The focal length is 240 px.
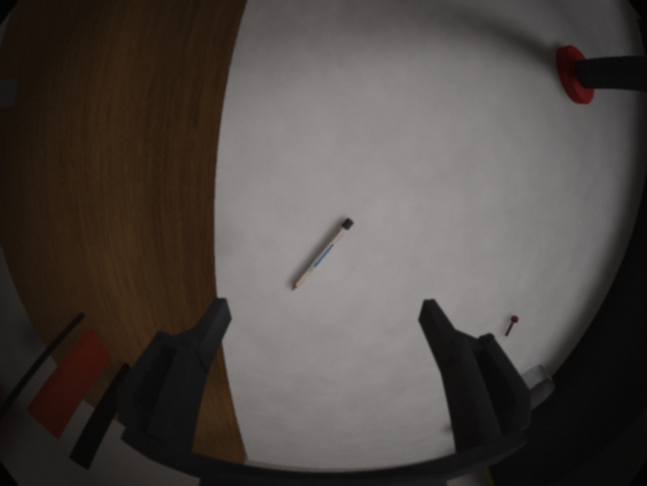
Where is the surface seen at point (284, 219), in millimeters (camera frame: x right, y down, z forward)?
(-39, -24, 241)

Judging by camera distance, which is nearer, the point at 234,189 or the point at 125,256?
the point at 234,189

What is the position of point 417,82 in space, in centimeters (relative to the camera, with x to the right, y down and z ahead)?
(9.1, -15.5, 18.7)

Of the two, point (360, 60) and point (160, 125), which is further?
point (160, 125)

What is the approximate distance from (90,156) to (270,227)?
1.470 metres

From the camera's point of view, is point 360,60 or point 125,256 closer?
point 360,60

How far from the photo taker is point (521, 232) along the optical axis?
0.812ft

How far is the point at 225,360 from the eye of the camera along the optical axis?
32.9 cm

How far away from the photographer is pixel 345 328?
0.299 m

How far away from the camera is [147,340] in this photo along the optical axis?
53.48 inches

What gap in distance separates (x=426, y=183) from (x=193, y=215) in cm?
105.0

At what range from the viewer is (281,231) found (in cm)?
24.6

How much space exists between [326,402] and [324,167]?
15.40 inches

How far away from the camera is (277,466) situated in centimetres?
56.3

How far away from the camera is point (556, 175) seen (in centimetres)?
21.5

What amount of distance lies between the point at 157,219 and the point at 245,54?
3.685 feet

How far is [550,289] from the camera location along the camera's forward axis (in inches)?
11.38
